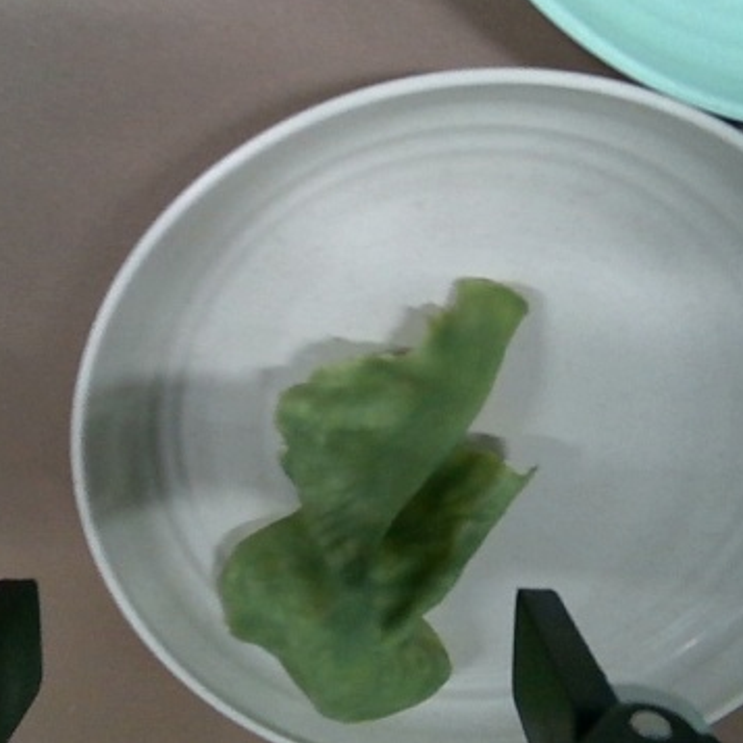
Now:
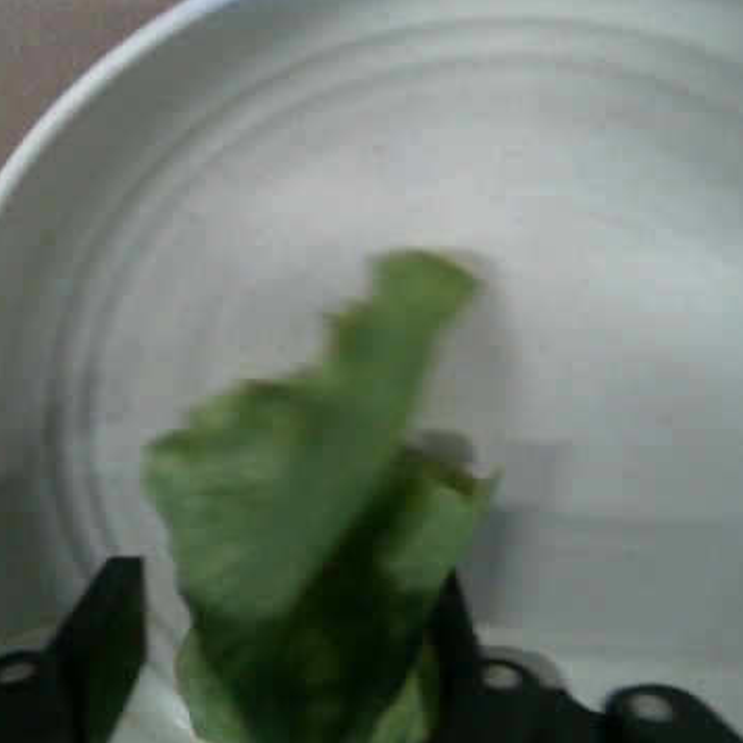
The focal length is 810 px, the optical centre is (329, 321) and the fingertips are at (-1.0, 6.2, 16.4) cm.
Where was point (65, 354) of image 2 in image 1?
[175, 333]
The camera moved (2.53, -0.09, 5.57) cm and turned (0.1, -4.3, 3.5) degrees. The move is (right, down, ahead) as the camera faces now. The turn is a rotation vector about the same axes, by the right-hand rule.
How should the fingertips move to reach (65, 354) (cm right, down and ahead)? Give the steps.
In image 1: (175, 333)
Lens distortion: small
With the camera's turn undone = (175, 333) rotated by (-0.1, 4.3, -3.5) degrees = (238, 342)
Disparity in x = 238 − 65 = 173 px
Pixels from centre = 238 − 329 = -91 px
Depth = (focal length × move right − pixels from centre × move ahead) ÷ disparity = (810 × 2.53 − (-91) × 5.57) ÷ 173 = (2049.3 − (-506.87)) ÷ 173 = 2556.17 ÷ 173 = 14.8 cm
Right of the camera = (x − centre x) × depth ÷ focal length = (65 − 329) × 14.8 ÷ 810 = -4.8 cm
Down from the camera = (y − centre y) × depth ÷ focal length = (354 − 321) × 14.8 ÷ 810 = 0.6 cm
From the fingertips = (right, down, depth) − fingertips = (-4.8, 0.6, 14.8) − (-1.0, 6.2, 16.4) = (-3.8, -5.6, -1.6) cm
Would closing now pinch that exact spot? no
